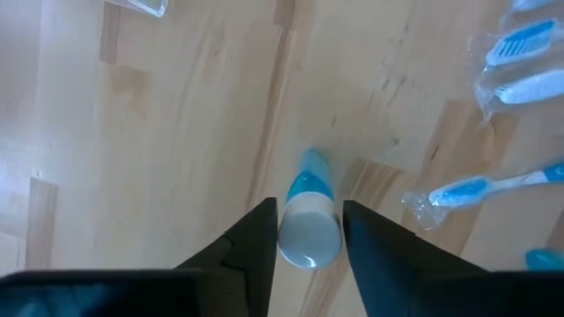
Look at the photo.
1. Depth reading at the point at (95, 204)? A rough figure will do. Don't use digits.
Two hundred eight millimetres.
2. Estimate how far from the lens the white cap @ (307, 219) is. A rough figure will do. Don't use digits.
One hundred one millimetres.
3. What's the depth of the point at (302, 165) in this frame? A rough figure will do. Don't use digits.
One hundred seventy-eight millimetres.
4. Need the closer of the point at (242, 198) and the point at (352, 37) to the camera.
The point at (352, 37).
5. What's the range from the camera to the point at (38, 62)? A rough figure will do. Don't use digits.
One hundred ninety-three millimetres.
